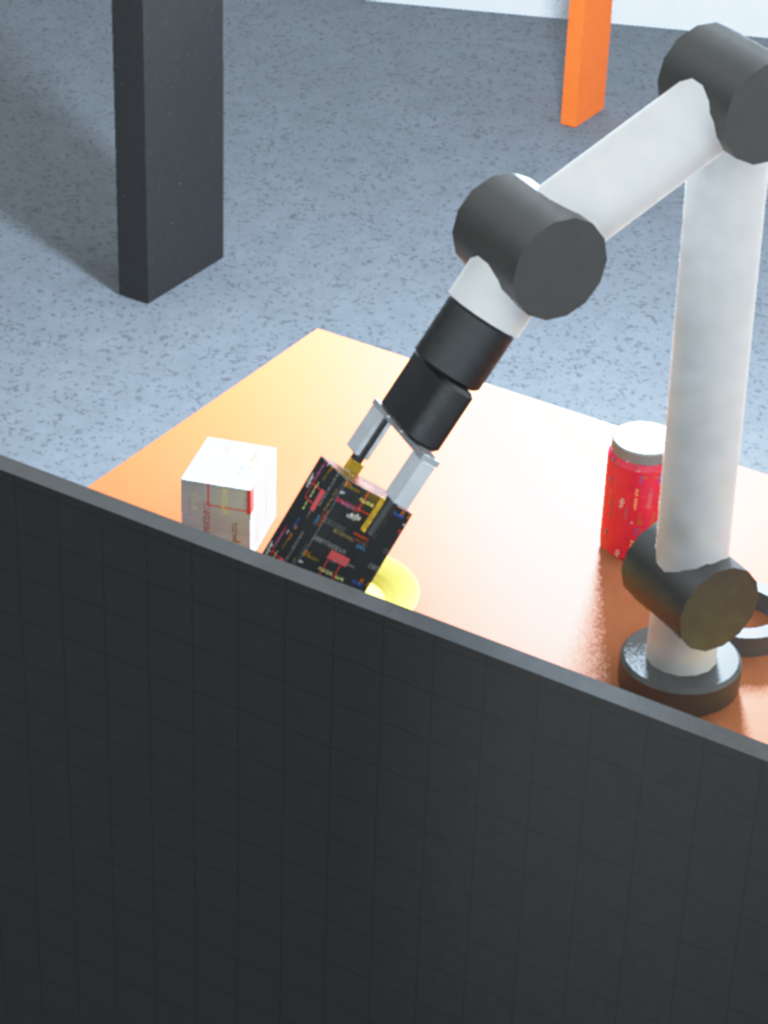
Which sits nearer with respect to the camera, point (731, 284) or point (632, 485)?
point (731, 284)

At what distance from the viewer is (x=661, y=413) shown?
4.380 meters

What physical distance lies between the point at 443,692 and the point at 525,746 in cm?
8.1

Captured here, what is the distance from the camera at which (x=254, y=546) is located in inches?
105.01

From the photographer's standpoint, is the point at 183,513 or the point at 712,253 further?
the point at 183,513

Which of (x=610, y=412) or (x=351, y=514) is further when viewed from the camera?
(x=610, y=412)

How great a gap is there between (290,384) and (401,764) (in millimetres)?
975

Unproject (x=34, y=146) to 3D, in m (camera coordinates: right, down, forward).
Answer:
(-0.736, -0.770, 5.267)

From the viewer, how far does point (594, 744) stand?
6.456ft

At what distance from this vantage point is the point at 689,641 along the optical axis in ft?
7.857

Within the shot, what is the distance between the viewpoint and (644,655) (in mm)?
2473

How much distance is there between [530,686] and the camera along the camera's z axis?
77.86 inches

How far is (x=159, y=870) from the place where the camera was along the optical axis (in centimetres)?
233.2

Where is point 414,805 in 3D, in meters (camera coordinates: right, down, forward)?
(0.026, 0.248, 2.108)

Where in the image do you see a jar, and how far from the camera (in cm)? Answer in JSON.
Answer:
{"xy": [631, 485], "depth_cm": 262.7}

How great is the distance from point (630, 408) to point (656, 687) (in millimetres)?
1998

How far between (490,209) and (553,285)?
0.084m

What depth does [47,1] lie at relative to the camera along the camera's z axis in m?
5.993
